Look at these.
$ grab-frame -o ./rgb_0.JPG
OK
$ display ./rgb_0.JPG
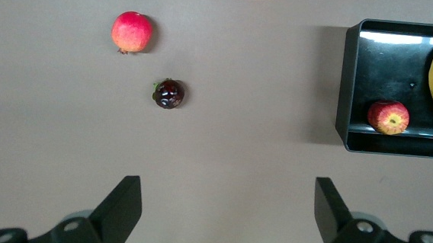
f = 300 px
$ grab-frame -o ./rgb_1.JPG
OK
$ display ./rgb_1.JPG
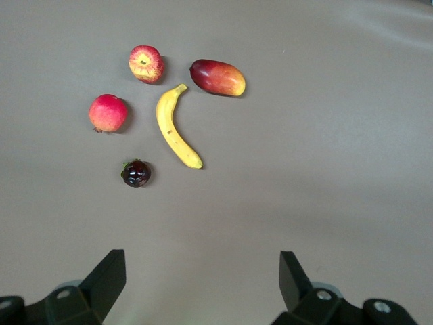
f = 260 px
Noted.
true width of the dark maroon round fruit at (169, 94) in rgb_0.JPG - 6 cm
